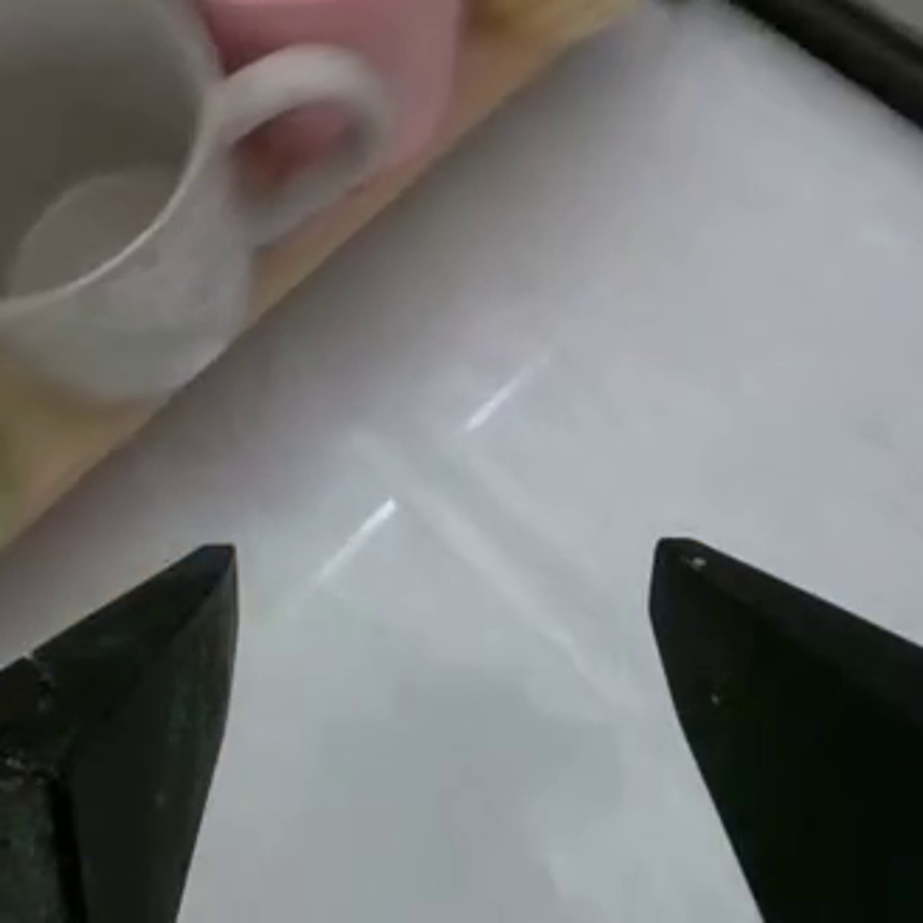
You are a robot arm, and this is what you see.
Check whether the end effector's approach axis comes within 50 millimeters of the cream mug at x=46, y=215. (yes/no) No
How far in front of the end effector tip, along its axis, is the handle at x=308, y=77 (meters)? Something like 0.138 meters.
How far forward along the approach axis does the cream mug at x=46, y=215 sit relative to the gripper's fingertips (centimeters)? Close to 21.4 centimeters.
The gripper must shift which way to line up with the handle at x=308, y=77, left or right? Left, no doubt.
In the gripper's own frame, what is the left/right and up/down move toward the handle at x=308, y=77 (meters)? Move 0.022 meters to the left and 0.057 meters up.
